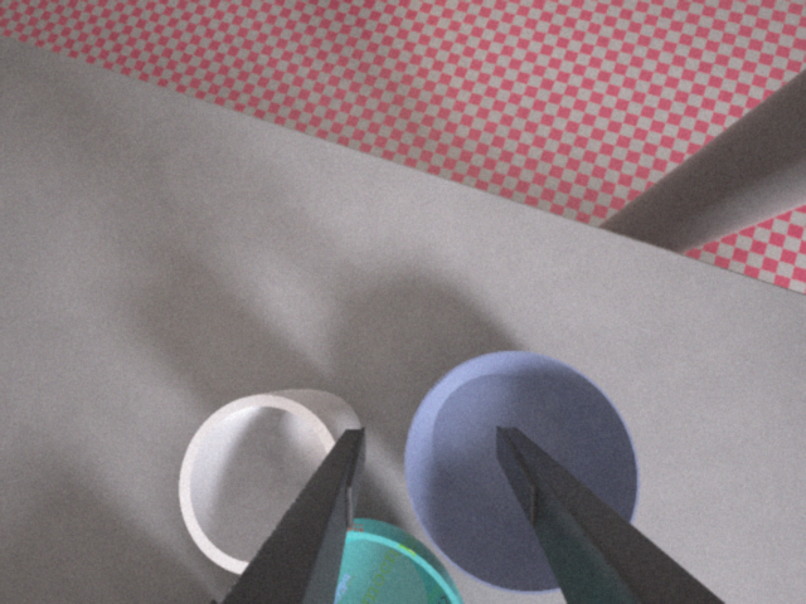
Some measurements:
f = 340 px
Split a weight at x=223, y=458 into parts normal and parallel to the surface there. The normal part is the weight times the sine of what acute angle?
3 degrees
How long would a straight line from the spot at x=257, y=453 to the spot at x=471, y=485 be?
11.2 cm
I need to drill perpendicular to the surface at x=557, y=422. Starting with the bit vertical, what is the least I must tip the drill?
0 degrees
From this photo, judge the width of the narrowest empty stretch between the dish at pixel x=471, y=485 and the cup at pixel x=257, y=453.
2.1 cm
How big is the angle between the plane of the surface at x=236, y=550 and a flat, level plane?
89 degrees
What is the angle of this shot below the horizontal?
80 degrees
